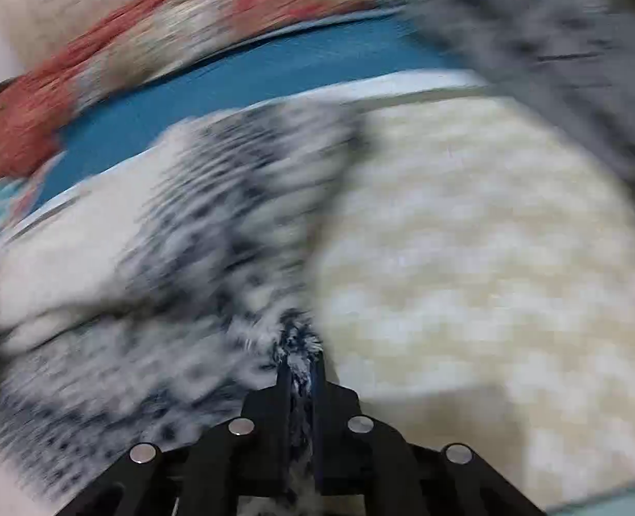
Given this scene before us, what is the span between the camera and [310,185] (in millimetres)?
162

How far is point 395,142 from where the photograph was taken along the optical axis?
0.676 feet

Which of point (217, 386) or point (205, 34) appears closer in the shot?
point (217, 386)

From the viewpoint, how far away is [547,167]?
157mm

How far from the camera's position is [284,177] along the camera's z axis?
0.160 metres

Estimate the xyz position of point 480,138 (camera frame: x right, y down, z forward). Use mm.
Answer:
(112, -84, 186)

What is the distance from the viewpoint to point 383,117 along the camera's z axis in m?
0.228

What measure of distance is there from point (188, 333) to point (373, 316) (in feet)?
0.289

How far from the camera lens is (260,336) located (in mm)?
130

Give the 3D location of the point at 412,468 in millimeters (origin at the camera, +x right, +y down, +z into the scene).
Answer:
(22, 47, 58)

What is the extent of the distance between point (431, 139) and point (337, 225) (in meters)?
0.096

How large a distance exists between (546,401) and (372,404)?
75mm

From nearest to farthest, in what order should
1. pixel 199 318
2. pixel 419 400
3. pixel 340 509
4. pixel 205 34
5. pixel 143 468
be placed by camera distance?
pixel 143 468 → pixel 340 509 → pixel 419 400 → pixel 199 318 → pixel 205 34

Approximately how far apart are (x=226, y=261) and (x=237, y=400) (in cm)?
6.4

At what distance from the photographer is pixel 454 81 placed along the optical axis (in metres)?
0.236

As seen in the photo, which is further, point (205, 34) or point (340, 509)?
point (205, 34)

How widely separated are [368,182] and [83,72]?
0.765 meters

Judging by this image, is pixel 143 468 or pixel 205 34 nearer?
pixel 143 468

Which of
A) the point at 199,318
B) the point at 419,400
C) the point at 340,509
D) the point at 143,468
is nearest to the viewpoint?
the point at 143,468

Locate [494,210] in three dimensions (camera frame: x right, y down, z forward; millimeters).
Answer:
(96, -27, 152)

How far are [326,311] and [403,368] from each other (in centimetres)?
4.5

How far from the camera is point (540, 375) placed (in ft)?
0.328

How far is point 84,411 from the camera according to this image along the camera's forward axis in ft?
0.424
